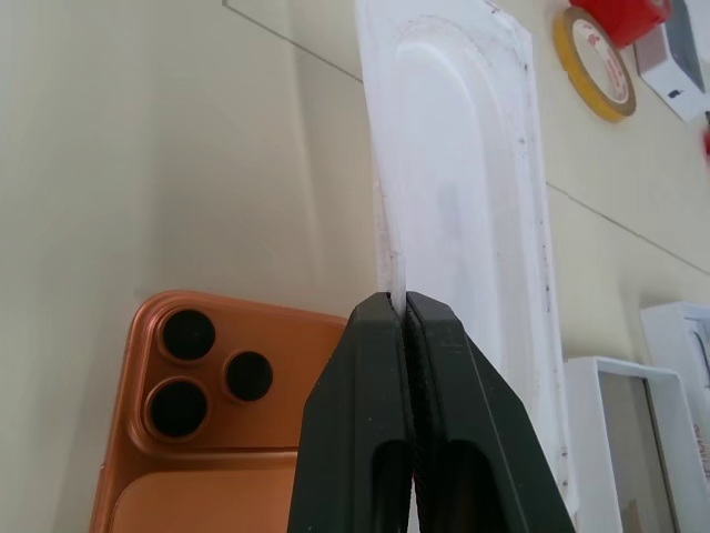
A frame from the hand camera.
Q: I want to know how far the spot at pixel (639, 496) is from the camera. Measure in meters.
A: 0.256
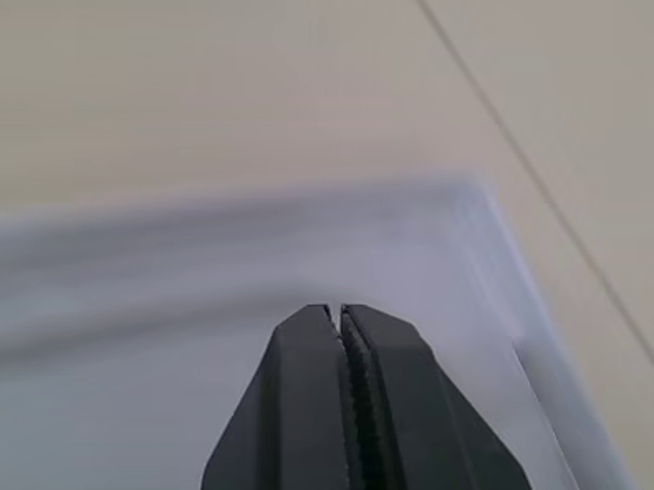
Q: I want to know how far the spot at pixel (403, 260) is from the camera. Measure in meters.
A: 0.158
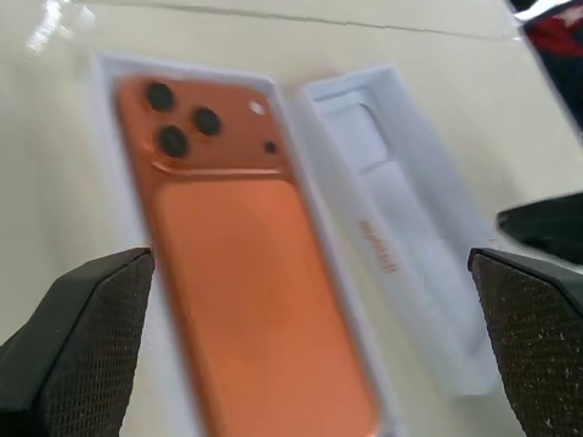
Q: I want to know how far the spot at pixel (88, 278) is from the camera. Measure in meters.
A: 0.076
